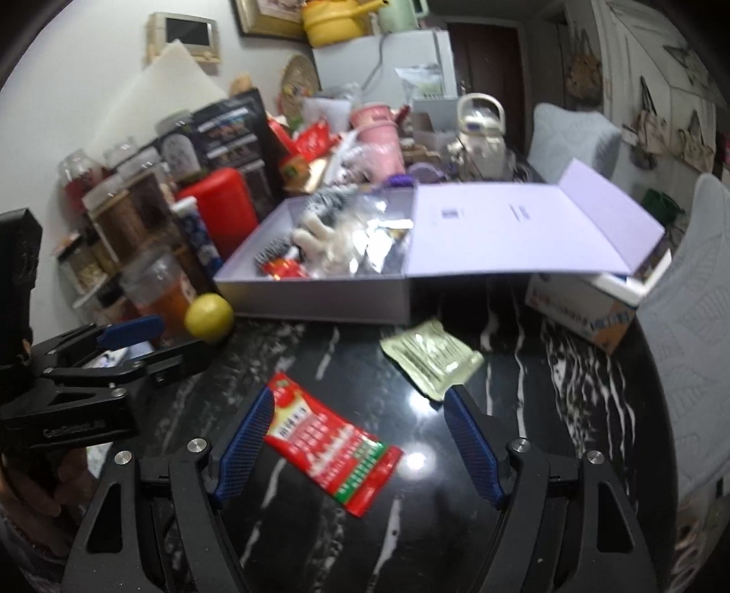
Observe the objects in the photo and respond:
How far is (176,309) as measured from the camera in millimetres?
292

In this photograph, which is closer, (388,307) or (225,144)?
(388,307)

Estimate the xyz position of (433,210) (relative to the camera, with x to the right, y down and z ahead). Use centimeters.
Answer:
(8.8, -11.9, 31.2)

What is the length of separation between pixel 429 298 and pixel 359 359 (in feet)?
0.347

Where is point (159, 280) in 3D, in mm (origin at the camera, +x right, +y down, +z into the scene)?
(-232, -36, 264)

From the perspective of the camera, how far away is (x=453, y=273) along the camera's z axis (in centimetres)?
22.4

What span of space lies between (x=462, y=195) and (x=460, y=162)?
0.130m

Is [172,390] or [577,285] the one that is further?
[172,390]

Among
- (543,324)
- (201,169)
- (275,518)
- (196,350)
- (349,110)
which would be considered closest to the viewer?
(196,350)

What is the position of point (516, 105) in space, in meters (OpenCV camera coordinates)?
(2.008, -2.632, 2.454)

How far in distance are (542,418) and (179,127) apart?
524 mm

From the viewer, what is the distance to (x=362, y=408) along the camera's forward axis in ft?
0.725

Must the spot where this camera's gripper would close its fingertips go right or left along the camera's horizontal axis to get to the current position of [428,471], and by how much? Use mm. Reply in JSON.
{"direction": "right", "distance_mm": 48}

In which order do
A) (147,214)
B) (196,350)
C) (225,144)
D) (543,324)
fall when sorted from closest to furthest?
(196,350)
(543,324)
(147,214)
(225,144)

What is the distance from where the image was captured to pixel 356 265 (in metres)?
0.301

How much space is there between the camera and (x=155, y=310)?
275 mm

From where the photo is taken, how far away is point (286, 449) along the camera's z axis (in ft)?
0.635

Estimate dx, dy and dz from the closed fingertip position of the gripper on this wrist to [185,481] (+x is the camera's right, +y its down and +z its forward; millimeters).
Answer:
(-49, 10, -74)

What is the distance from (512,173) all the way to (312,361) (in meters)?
0.395

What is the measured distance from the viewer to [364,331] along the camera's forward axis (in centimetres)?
28.2

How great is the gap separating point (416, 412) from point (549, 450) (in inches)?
4.52

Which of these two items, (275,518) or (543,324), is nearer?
(275,518)

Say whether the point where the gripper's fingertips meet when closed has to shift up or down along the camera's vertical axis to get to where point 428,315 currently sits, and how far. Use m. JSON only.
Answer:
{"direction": "up", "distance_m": 0.032}

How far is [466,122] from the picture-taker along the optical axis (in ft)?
1.338

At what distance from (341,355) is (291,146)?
1.197 feet

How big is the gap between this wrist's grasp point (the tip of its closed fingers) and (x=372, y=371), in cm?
11.9

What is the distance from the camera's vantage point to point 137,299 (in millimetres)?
260
